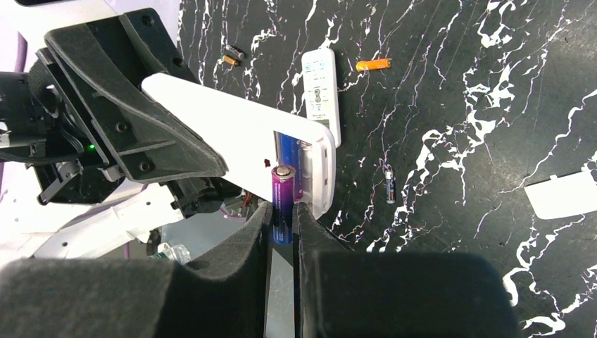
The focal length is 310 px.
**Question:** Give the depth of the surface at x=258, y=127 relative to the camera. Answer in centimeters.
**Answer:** About 14.6 centimeters

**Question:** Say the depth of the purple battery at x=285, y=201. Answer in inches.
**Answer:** About 5.5 inches

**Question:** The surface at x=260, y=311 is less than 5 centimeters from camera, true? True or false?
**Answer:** False

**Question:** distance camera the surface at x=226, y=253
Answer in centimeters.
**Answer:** About 8.3 centimeters

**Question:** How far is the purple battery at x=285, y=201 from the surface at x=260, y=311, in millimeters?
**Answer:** About 52 millimeters

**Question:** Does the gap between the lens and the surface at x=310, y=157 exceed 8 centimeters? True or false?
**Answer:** True

